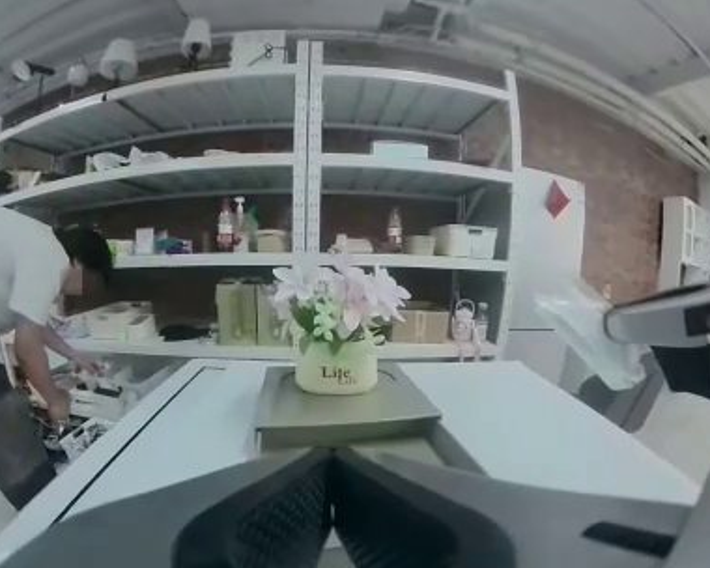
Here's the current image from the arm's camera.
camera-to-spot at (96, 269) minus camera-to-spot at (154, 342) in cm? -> I'd say -34.9 centimetres.
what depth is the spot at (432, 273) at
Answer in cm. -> Approximately 192.6 centimetres.
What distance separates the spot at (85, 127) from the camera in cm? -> 114.9 centimetres, roughly.
